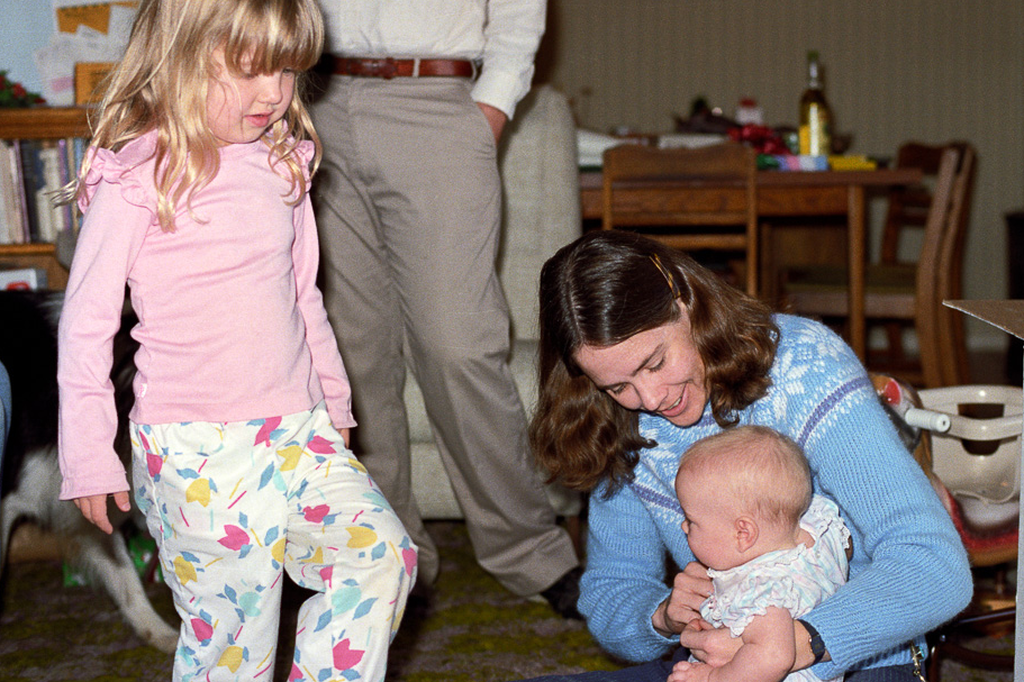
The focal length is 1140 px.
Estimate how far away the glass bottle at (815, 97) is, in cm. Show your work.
Edge pixels: (816, 51), (816, 156)
Real size ≈ 31.1 cm
Size in pixels = 156 − 51 = 105 px
Distance = focal length × real size / size in pixels = 1140 × 31.1 / 105 = 337.7 cm
